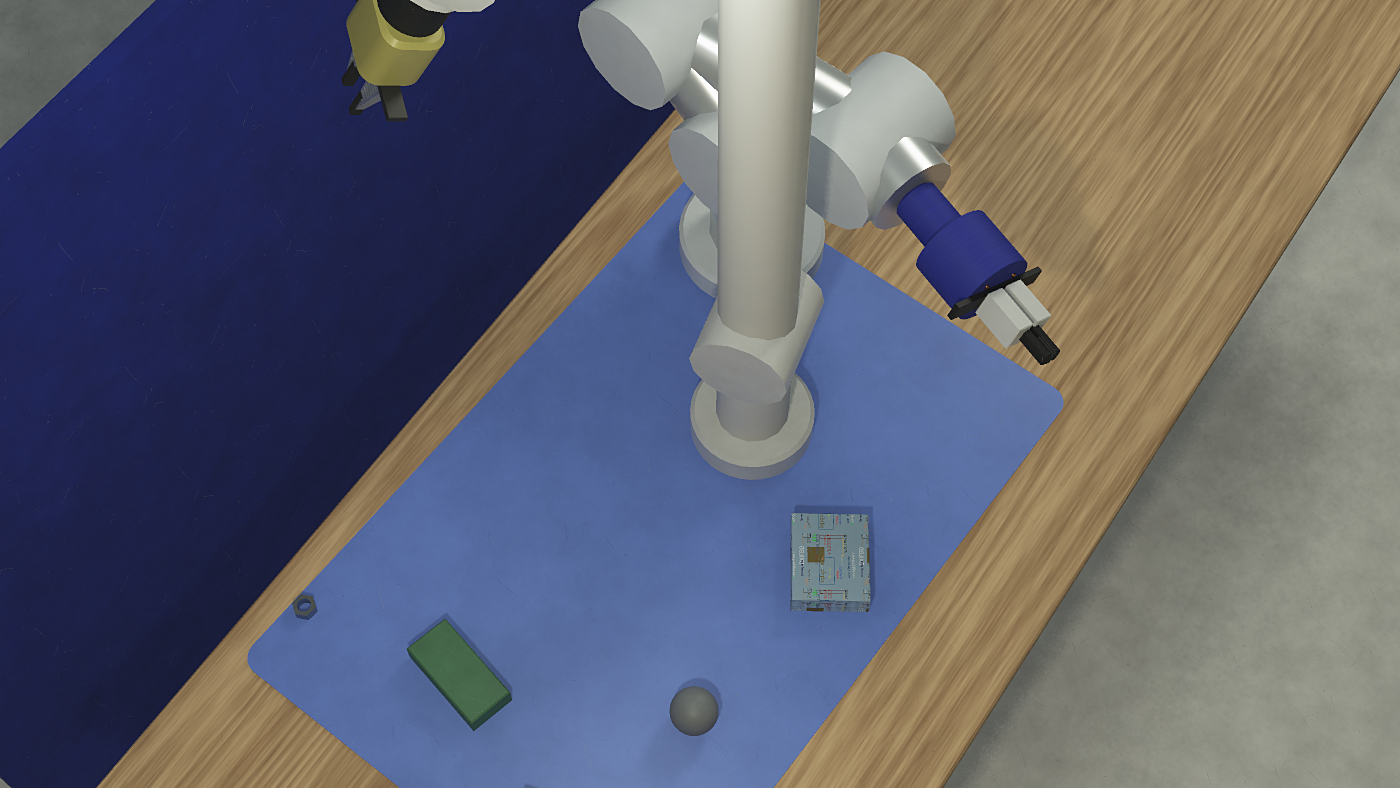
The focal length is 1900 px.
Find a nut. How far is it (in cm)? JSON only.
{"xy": [304, 600], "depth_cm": 171.3}
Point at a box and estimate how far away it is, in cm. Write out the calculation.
Location: (830, 562)
Endpoints: (830, 514), (830, 611)
Apparent size = 611 - 514 = 97 px
Real size ≈ 9.0 cm
Distance = focal length * real size / apparent size = 1900 * 9.0 / 97 = 176.3 cm
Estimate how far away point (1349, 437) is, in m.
2.544
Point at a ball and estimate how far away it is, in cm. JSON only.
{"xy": [694, 711], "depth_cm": 162.8}
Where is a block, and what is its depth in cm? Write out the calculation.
Location: (459, 674)
Endpoints: (425, 634), (494, 714)
Apparent size = sqrt((494 - 425)^2 + (714 - 634)^2) = 106 px
Real size ≈ 9.7 cm
Distance = focal length * real size / apparent size = 1900 * 9.7 / 106 = 173.9 cm
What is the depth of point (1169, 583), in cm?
244.3
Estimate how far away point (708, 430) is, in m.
1.764
